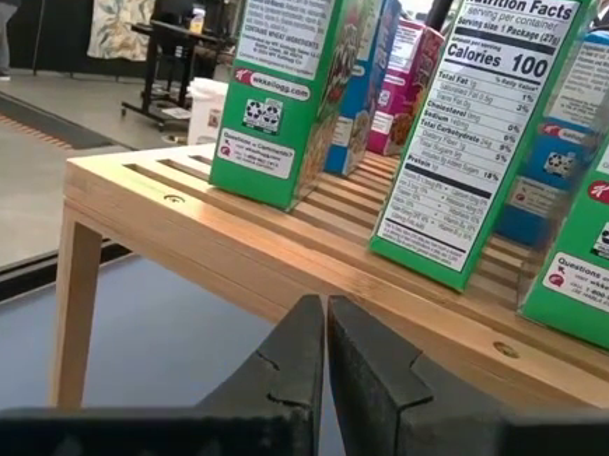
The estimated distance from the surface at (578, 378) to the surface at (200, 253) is 5.4 in.
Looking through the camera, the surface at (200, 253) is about 7.1 in away.
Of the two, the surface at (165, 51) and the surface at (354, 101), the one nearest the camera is the surface at (354, 101).
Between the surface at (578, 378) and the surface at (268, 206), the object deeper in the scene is the surface at (268, 206).
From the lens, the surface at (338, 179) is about 11.7 in away.
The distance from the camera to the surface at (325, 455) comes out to 11.9 in.
